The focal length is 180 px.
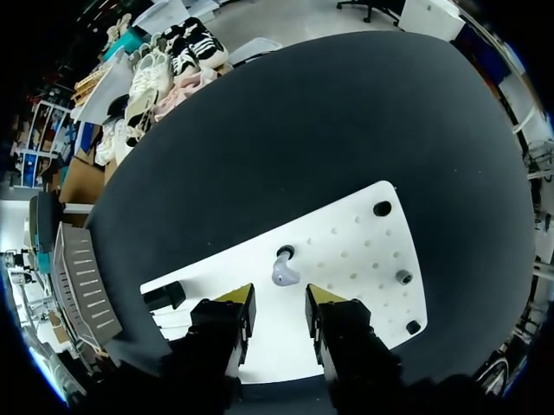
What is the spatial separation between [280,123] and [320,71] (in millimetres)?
80

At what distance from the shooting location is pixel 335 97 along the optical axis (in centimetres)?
14.0

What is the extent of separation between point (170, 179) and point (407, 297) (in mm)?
260

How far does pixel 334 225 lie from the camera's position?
0.133 metres

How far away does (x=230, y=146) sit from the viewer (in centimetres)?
15.6

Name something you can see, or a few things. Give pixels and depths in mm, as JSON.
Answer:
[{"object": "lavender earbud", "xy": [284, 273], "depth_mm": 108}]

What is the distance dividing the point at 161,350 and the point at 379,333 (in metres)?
0.300

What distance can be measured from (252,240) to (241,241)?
0.015m

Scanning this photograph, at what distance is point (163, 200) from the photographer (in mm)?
171

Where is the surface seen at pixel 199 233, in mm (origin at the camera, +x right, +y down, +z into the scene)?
(-77, 15, 161)

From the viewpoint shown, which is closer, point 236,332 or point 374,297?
point 236,332

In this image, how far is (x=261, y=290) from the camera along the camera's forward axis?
0.143 metres

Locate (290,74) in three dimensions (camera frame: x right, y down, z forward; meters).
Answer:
(0.010, -0.148, 0.147)

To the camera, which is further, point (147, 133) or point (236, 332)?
point (147, 133)

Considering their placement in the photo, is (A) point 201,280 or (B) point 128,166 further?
(B) point 128,166

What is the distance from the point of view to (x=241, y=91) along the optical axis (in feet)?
0.511

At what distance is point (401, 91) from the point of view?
0.416ft

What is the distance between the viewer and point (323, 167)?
142 millimetres
